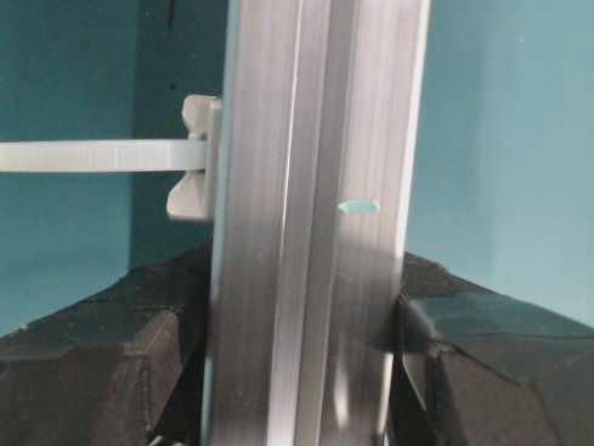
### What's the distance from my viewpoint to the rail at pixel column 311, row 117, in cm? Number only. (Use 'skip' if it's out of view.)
11.1

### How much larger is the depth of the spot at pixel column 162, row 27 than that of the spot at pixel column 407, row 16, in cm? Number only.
4.1

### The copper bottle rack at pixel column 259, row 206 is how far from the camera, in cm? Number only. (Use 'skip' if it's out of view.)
skip

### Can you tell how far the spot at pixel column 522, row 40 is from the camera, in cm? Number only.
15.7

